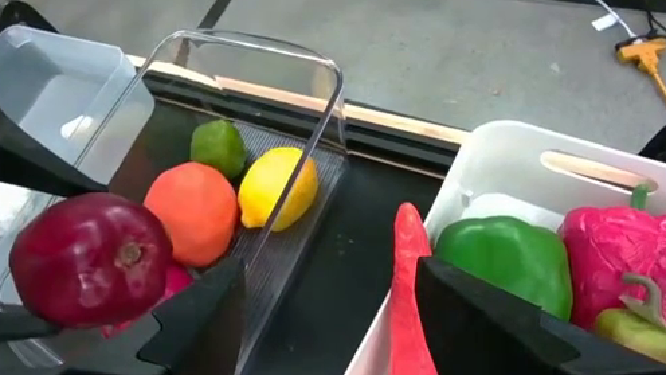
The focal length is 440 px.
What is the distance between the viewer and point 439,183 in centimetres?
33.8

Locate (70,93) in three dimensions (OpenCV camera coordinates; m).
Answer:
(-0.295, -0.106, 0.471)

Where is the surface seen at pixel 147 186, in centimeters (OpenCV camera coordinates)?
(-17.4, -0.1, 39.6)

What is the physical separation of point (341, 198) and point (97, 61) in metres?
0.283

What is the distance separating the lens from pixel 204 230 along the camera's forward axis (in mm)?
301

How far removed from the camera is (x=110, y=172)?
0.405 metres

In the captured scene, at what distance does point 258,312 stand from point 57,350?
0.178m

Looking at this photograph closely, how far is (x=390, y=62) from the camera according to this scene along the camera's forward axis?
1476mm

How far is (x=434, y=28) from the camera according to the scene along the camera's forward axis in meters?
1.502

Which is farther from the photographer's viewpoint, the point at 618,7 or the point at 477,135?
the point at 618,7

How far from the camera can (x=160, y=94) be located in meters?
0.434

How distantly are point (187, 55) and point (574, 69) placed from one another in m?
1.305

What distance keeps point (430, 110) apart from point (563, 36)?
46.0 cm

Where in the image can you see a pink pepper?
(641, 260)

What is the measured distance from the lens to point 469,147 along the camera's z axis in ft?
0.858

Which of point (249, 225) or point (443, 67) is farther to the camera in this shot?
point (443, 67)

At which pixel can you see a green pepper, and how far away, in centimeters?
[521, 261], 22.9 centimeters

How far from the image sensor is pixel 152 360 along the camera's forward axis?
0.185 feet
